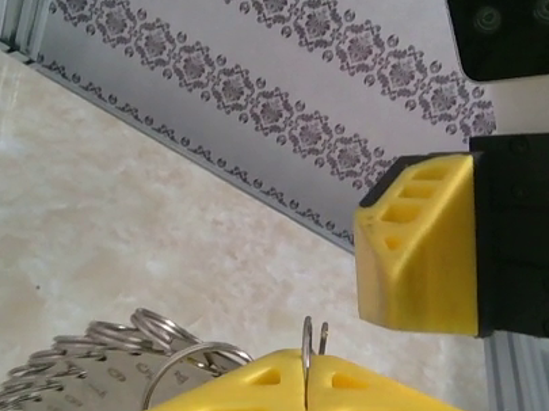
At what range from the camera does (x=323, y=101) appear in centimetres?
68.0

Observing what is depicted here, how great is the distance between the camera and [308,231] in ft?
2.188

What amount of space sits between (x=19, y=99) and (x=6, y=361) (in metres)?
0.340

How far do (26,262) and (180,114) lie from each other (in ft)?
1.147

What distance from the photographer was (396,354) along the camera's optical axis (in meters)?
0.565

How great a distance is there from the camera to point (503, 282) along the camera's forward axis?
0.178 m

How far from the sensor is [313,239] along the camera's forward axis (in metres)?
0.658

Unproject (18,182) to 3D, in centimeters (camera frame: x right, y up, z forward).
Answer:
(-24.4, 2.2, 51.9)

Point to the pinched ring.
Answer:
(312,346)

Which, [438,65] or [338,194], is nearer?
[438,65]

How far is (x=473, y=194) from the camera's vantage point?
0.532 ft

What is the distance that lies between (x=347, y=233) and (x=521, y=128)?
58.9 cm

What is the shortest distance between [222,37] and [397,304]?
0.609 metres

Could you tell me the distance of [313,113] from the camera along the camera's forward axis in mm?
692

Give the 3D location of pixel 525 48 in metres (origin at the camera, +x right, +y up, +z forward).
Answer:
(0.078, 0.049, 0.159)

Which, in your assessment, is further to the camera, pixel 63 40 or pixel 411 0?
pixel 63 40

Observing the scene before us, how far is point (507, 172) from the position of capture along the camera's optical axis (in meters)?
0.172

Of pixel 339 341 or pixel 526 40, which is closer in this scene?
pixel 526 40
